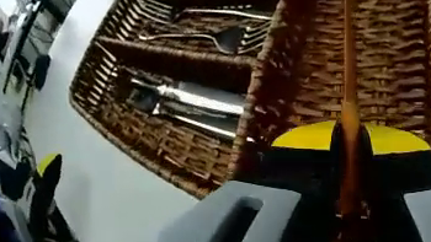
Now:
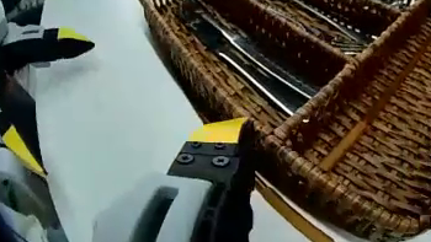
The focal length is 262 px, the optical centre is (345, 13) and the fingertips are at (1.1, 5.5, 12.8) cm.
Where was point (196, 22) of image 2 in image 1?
[131, 92]
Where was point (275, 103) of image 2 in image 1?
[227, 137]
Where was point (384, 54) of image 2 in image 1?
[297, 21]
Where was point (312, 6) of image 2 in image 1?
[213, 6]
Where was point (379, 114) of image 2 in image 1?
[326, 93]
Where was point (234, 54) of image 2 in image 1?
[171, 106]
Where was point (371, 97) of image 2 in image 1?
[309, 78]
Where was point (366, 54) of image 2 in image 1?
[268, 40]
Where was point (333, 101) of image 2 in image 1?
[266, 108]
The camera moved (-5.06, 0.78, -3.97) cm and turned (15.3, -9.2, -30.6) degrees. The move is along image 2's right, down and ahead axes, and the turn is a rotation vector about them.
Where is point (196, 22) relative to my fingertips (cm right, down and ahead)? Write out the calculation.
In image 1: (131, 92)
Lens distortion: too large to triangulate
Depth by eye ~ 25.3 cm
Right of the camera ~ -16.3 cm
Down from the camera ~ 1.0 cm
Offset = (right, down, depth) - fingertips = (-16.3, 1.0, 25.3) - (1.1, 5.5, 12.8) = (-17.4, -4.5, 12.5) cm
Would the fingertips close on that exact spot? no
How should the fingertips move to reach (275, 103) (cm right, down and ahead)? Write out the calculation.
In image 1: (227, 137)
Lens distortion: too large to triangulate
Depth by eye ~ 18.7 cm
Right of the camera ~ -5.4 cm
Down from the camera ~ 6.9 cm
Offset = (right, down, depth) - fingertips = (-5.4, 6.9, 18.7) - (1.1, 5.5, 12.8) = (-6.5, 1.4, 5.9) cm
Would the fingertips close on that exact spot? no
